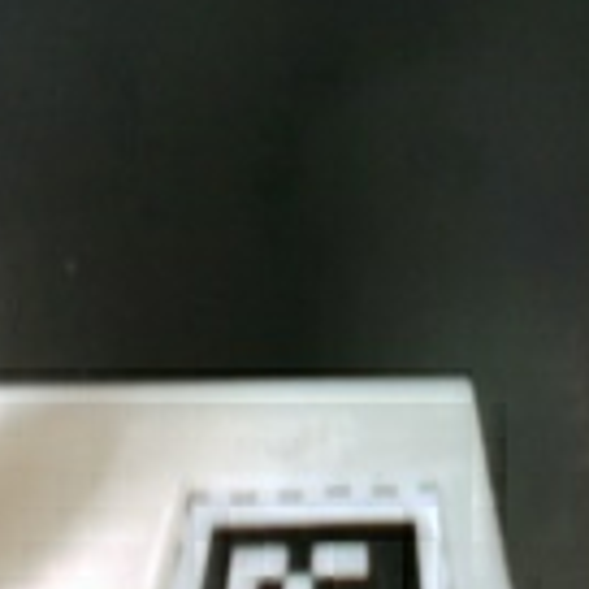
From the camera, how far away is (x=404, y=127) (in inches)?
4.89

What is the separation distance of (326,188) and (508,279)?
3.7 cm

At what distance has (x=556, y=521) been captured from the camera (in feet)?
0.46

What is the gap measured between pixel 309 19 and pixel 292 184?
17 millimetres

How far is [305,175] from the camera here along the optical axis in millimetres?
128

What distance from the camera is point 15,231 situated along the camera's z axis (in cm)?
13.4

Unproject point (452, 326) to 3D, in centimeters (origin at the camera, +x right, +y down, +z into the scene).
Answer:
(3.1, 0.4, 13.2)

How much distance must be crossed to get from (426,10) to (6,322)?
8.6 centimetres

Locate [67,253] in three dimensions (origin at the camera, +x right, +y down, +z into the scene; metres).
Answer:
(-0.042, -0.004, 0.134)

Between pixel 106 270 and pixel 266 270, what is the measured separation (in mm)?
30

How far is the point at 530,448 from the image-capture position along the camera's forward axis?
0.14 m

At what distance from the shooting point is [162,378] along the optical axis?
0.14m

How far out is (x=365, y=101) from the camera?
12.4cm

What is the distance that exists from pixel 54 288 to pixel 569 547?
10.8 cm

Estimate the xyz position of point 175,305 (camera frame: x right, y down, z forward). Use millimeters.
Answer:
(-23, 1, 135)

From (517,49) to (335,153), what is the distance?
0.03 m

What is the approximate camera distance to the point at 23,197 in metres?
0.13

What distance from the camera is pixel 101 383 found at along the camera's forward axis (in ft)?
0.46
